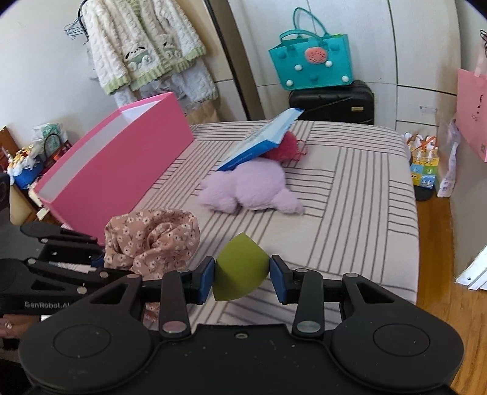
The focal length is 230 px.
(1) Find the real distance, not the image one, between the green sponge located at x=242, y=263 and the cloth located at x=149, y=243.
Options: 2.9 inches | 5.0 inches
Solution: 2.9 inches
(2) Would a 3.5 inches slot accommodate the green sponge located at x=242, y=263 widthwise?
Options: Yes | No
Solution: Yes
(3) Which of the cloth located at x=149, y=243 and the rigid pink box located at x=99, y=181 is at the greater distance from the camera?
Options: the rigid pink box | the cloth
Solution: the rigid pink box
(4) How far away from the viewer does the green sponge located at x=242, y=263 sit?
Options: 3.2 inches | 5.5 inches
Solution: 5.5 inches
